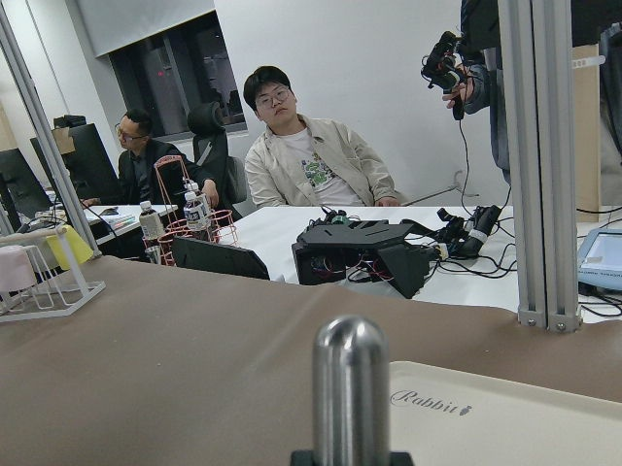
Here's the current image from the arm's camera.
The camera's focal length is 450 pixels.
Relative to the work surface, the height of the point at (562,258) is 0.099 metres.
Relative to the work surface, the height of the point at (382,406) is 0.284 metres.
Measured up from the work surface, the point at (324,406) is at 0.287 metres.
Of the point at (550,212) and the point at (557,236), the point at (550,212) is higher.
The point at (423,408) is 0.000 metres above the work surface.
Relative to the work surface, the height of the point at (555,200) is 0.170 metres.
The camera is 0.368 metres above the work surface.
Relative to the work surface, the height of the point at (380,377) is 0.290 metres.
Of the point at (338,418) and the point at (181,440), the point at (181,440) is lower.
